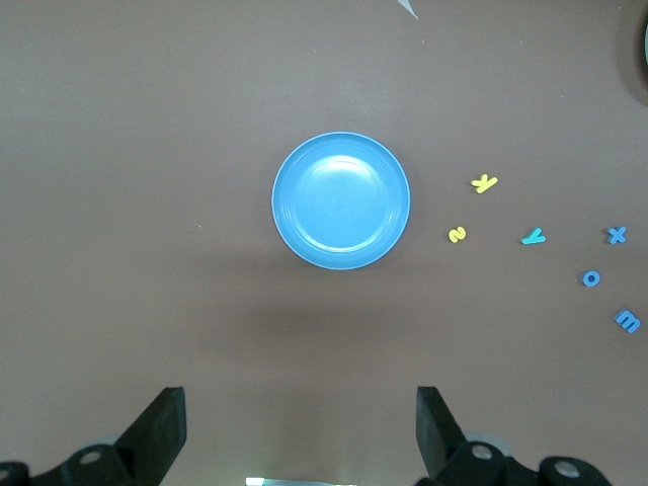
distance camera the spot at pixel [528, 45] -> approx. 0.543 meters
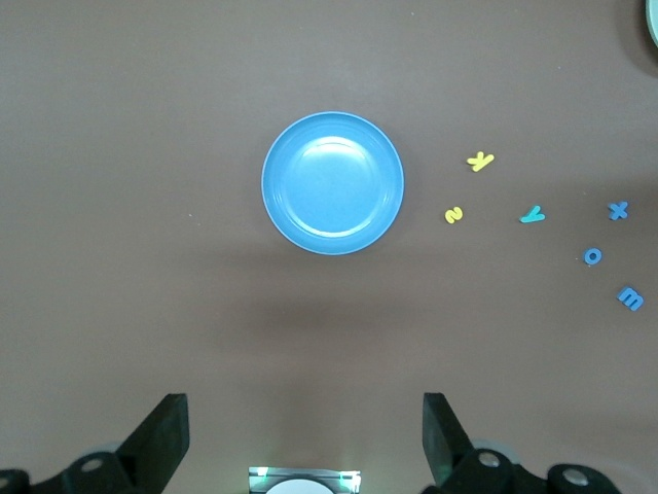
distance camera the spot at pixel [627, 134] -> approx. 0.562 meters
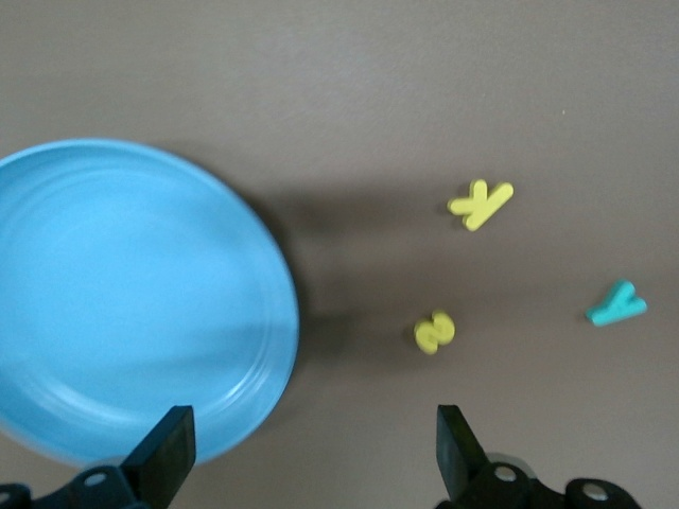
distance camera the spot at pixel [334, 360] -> approx. 0.263 meters
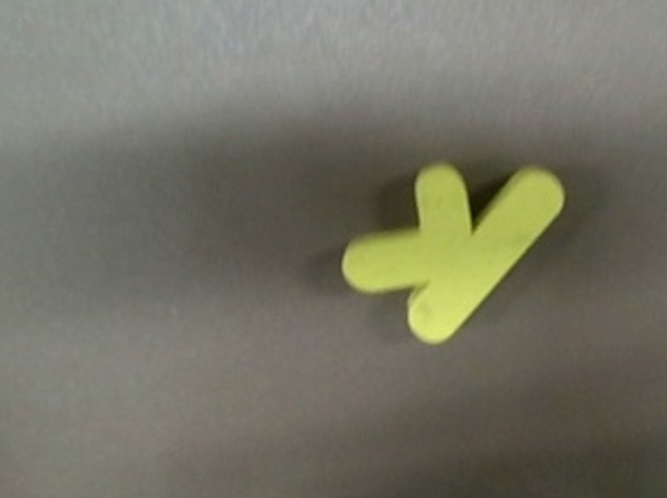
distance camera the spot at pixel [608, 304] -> approx. 0.143 meters
